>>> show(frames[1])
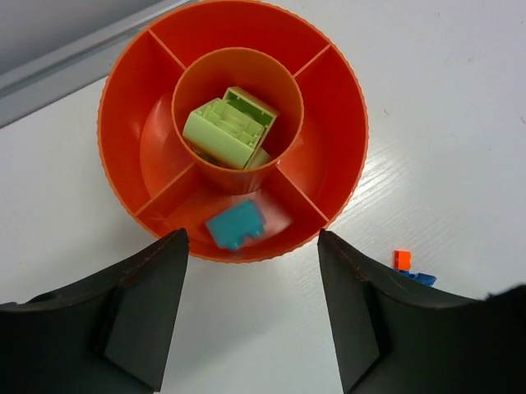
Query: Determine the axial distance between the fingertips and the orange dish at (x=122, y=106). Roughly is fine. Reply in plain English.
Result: Close to 8 centimetres.
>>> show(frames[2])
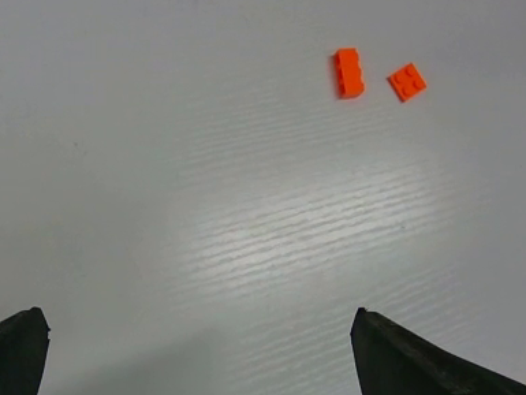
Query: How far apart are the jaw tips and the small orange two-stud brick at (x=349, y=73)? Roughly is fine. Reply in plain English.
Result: 18 centimetres.
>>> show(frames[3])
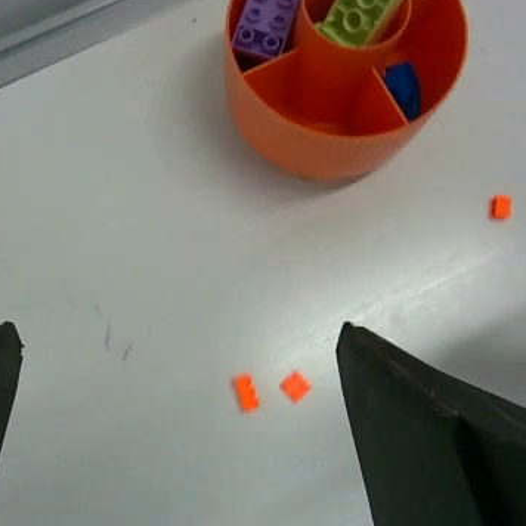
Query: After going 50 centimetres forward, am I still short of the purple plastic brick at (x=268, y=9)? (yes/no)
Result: No
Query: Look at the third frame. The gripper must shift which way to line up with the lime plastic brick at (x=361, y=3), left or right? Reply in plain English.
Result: From what I can see, right.
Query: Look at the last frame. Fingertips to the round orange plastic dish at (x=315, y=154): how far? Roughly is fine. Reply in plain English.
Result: 25 centimetres.
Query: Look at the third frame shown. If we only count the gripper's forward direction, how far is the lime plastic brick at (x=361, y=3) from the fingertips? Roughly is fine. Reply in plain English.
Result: Around 25 centimetres forward.
